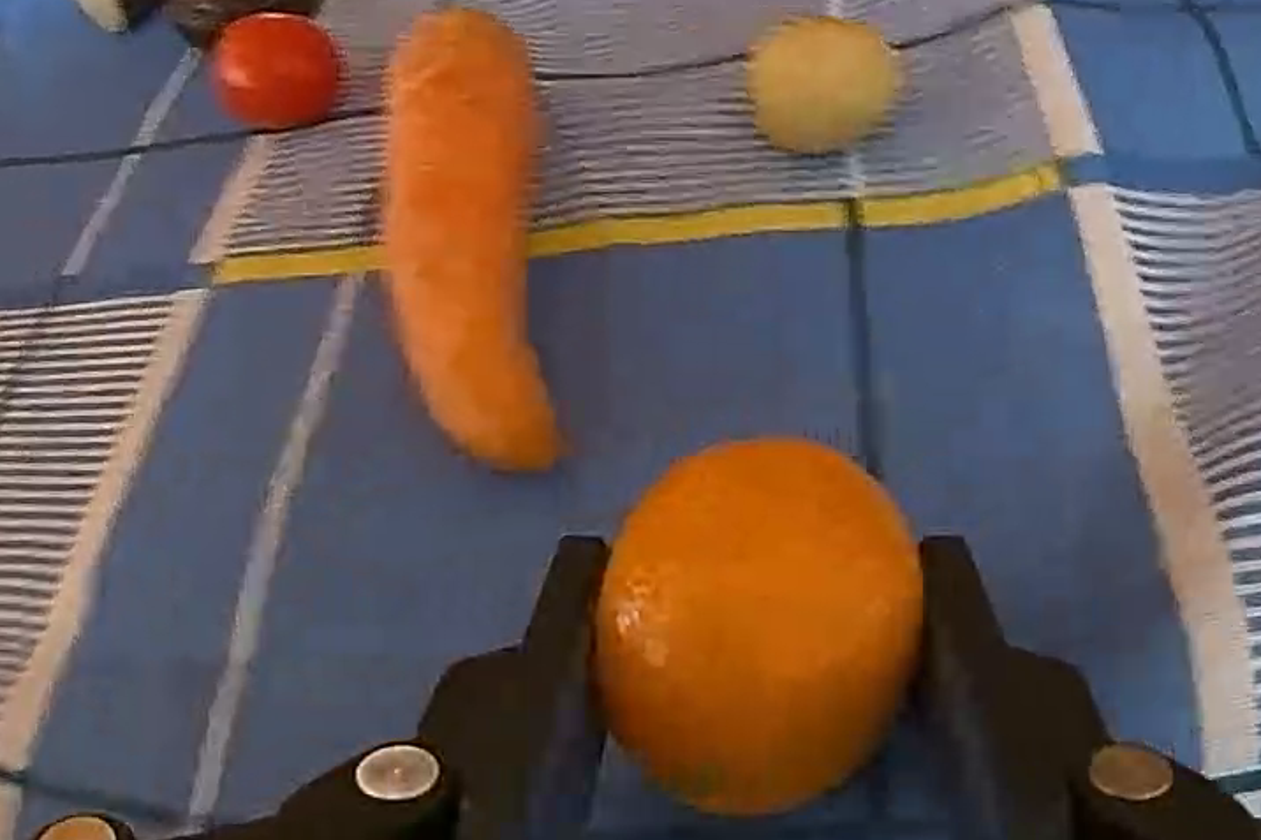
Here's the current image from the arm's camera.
A guess about which side of the green fruit at x=826, y=76 the carrot is on turned out correct. Which side was guessed, left or right?
left
Held up as a printed transparency and seen from its printed side, which side of the carrot would the green fruit at x=826, y=76 be on, right or left?
right
